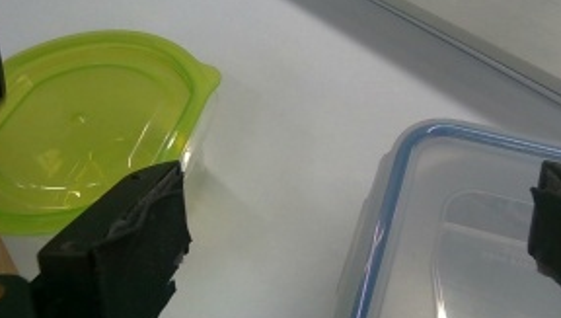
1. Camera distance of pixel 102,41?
About 8.0in
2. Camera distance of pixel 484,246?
About 7.5in
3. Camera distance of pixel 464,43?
About 10.3in
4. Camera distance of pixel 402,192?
About 5.4in
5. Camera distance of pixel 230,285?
About 7.7in
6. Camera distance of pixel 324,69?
About 10.7in
